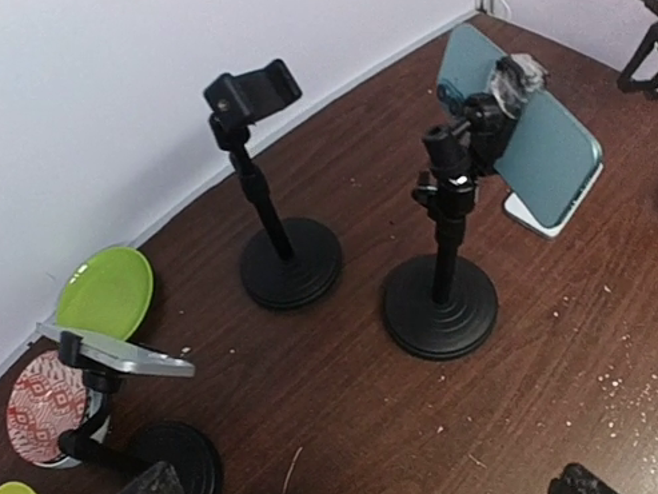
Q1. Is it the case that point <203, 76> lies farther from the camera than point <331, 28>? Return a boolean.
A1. false

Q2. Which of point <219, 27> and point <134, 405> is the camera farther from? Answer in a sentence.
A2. When point <219, 27> and point <134, 405> are compared by camera distance, the farther is point <219, 27>.

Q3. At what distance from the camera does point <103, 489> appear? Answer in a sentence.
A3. The estimated depth of point <103, 489> from the camera is 382 millimeters.

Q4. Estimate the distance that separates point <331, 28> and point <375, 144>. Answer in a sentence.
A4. Point <331, 28> and point <375, 144> sit about 197 millimeters from each other.

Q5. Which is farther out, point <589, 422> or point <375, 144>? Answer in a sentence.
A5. Between point <589, 422> and point <375, 144>, the greater distance from the camera belongs to point <375, 144>.

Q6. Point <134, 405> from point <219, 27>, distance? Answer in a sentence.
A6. The 3D distance between point <134, 405> and point <219, 27> comes to 446 millimeters.

